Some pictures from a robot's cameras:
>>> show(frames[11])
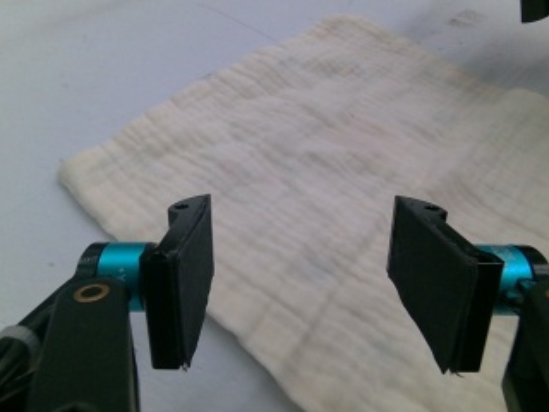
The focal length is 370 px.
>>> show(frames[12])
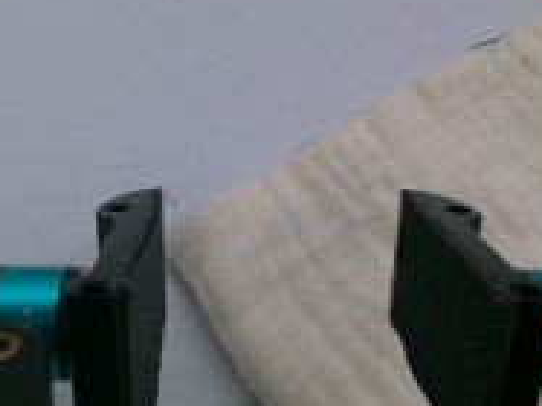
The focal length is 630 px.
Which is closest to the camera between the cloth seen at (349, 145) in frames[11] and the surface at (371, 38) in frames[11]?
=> cloth seen at (349, 145) in frames[11]
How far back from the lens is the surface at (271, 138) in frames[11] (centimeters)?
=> 24.0
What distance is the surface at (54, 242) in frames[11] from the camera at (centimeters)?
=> 17.8
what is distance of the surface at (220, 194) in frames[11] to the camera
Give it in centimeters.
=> 20.7
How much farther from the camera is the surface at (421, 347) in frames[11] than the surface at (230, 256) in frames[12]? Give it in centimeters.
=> 2.5
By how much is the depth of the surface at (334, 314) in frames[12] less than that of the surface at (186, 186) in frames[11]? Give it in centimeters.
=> 6.6
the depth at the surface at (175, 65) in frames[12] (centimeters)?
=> 17.2
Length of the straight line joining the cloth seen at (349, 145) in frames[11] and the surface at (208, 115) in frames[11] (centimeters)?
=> 9.5
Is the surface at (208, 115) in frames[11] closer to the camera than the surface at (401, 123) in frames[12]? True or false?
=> False.
